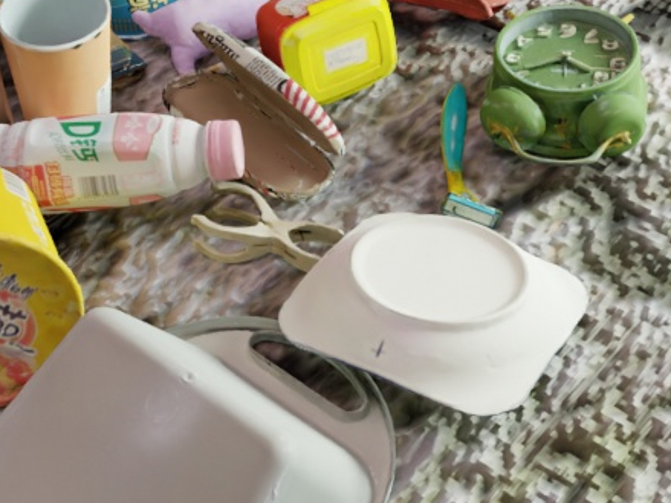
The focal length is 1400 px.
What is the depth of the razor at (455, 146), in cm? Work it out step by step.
Opposite edges: (454, 85), (495, 229)
Real size parallel to the image plane ≈ 10.5 cm
Size in pixels = √((495 − 454)² + (229 − 85)²) = 150 px
Distance from the camera = focal length × real size ÷ size in pixels = 1400 × 10.5 ÷ 150 = 98.0 cm
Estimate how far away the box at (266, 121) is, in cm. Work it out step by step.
Opposite edges: (194, 30), (335, 165)
Real size parallel to the image plane ≈ 14.1 cm
Size in pixels = √((335 − 194)² + (165 − 30)²) = 195 px
Distance from the camera = focal length × real size ÷ size in pixels = 1400 × 14.1 ÷ 195 = 101.2 cm
